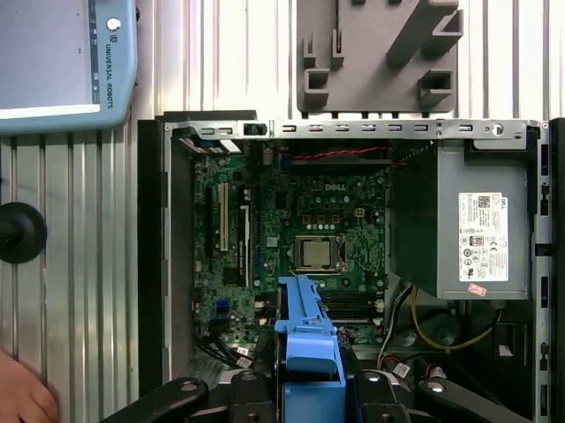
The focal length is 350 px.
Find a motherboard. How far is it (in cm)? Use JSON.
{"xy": [269, 222], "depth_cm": 44.6}
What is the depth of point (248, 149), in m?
0.388
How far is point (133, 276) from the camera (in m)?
0.468
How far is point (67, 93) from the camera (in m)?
0.439
